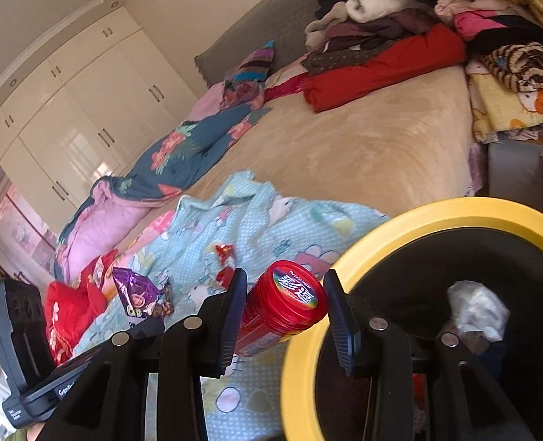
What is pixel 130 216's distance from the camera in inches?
43.68

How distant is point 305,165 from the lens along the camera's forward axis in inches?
19.21

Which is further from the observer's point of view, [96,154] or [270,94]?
[96,154]

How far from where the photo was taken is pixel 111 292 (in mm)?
613

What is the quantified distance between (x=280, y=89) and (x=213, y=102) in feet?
1.33

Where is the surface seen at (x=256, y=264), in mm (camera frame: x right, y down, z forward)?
(-22, 62, 346)

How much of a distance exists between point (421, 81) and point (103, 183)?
1516 mm

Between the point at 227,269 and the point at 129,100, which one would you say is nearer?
the point at 227,269

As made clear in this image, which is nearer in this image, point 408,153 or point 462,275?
point 462,275

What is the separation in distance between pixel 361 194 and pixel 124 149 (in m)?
2.86

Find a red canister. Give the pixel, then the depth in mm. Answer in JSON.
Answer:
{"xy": [287, 307], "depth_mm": 101}

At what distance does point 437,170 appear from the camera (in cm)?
33.3

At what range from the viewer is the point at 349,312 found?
0.281 ft

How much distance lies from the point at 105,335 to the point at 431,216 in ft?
2.30

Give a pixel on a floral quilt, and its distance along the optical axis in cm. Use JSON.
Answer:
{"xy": [183, 148], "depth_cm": 94.6}

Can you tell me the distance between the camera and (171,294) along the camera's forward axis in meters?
0.42

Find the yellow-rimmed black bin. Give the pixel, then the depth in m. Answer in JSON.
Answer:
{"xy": [428, 215], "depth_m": 0.187}

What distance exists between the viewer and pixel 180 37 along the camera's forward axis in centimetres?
200.1

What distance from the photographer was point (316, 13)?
0.68 m

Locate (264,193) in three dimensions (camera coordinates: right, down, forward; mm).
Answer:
(-13, -49, 451)
